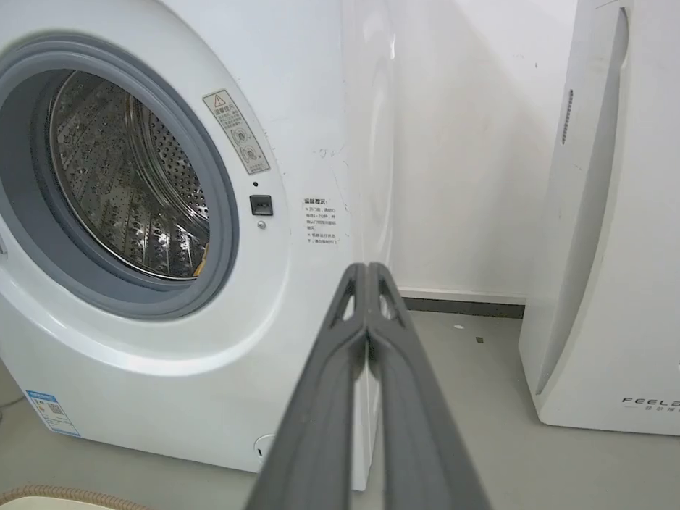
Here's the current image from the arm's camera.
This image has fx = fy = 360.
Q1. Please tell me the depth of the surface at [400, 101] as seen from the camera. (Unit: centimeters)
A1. 75.6

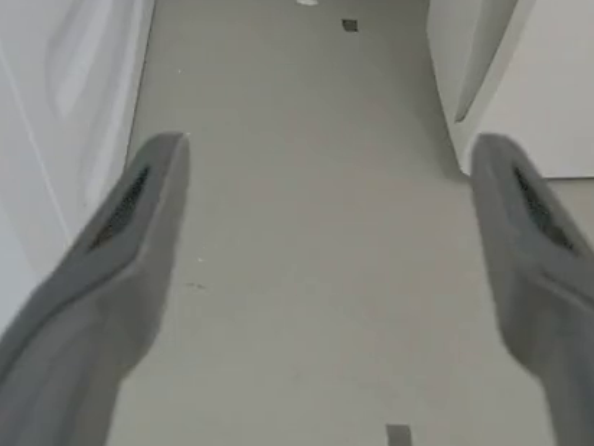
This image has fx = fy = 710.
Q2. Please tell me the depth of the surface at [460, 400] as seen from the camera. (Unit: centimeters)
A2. 52.1

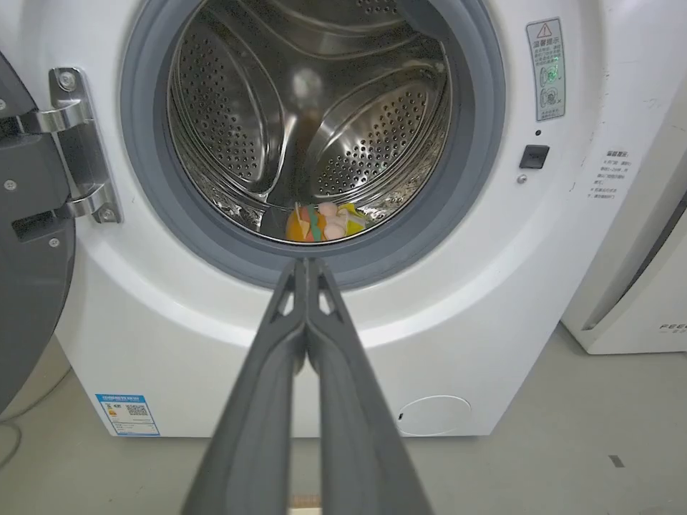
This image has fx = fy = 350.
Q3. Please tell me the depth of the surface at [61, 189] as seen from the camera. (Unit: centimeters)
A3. 26.7

